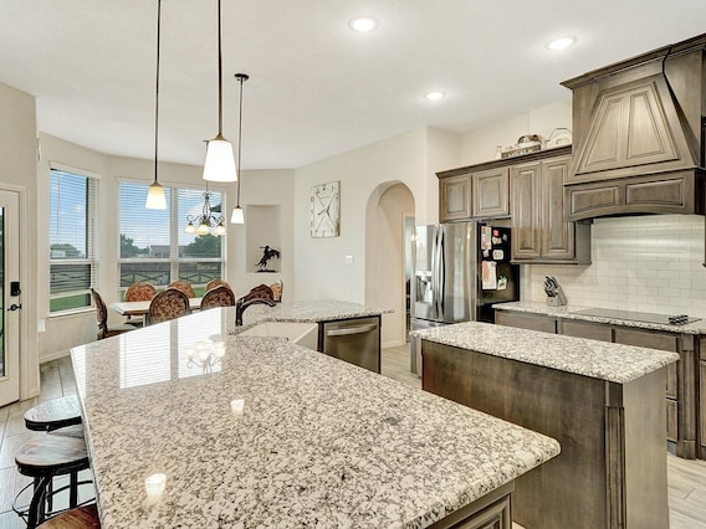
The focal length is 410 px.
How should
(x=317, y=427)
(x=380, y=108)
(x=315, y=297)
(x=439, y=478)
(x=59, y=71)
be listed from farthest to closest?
(x=315, y=297)
(x=380, y=108)
(x=59, y=71)
(x=317, y=427)
(x=439, y=478)

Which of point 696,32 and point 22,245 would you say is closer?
point 696,32

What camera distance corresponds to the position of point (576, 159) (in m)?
3.45

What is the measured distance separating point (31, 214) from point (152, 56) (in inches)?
82.0

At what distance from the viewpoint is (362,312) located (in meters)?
3.18

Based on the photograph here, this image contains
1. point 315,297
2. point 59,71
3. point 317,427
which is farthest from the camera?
point 315,297

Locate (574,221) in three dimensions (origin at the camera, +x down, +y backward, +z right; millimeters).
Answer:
(-377, -3600, 1947)

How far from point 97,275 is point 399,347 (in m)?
4.58

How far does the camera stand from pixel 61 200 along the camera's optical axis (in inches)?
217

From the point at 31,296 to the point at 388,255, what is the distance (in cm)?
418

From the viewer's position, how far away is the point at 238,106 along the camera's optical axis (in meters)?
4.18

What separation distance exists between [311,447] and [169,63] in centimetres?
336

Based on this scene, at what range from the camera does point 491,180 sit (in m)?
4.31

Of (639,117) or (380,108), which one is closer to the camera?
(639,117)

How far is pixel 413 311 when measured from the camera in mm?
4639

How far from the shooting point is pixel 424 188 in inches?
186

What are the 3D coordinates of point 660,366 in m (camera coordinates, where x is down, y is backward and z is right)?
(0.43, -1.71, 1.28)

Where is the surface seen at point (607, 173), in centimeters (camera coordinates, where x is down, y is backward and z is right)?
(-72, -324, 201)

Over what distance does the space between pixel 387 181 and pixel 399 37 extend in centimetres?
245

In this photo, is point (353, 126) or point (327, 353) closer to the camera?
point (327, 353)

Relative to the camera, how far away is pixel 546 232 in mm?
3873

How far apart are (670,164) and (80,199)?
22.3ft

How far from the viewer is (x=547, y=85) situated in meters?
3.66
